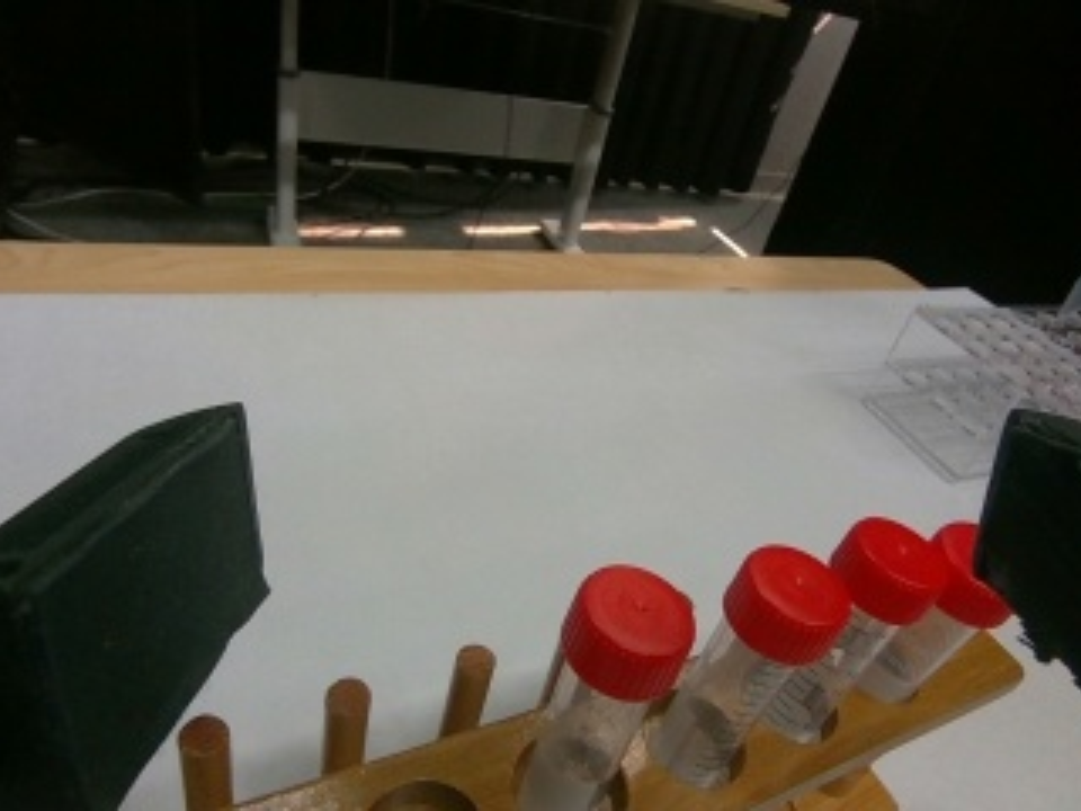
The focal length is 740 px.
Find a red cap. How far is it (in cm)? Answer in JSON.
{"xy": [630, 626], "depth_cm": 11.8}
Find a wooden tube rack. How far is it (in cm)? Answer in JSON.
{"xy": [454, 775], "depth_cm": 14.0}
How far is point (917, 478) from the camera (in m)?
0.42
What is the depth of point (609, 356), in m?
0.45
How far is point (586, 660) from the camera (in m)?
0.12
